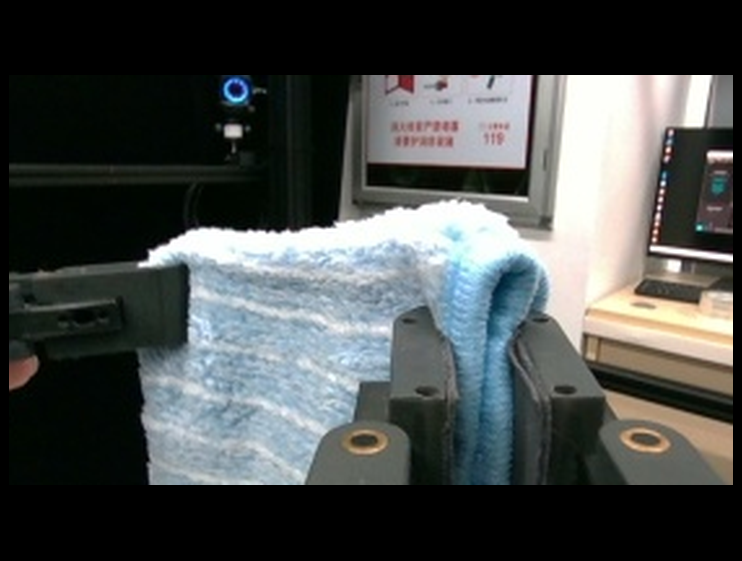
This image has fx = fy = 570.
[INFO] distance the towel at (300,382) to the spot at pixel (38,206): 1.23 m
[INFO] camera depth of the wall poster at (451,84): 1.42 m
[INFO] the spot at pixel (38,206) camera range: 1.19 m
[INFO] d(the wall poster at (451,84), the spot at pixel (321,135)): 0.35 m
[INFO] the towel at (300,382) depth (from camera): 0.15 m
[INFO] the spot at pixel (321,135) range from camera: 1.45 m
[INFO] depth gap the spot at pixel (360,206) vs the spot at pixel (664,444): 1.61 m
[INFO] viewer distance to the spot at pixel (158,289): 0.17 m
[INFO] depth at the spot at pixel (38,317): 0.16 m
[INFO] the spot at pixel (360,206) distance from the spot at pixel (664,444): 1.63 m
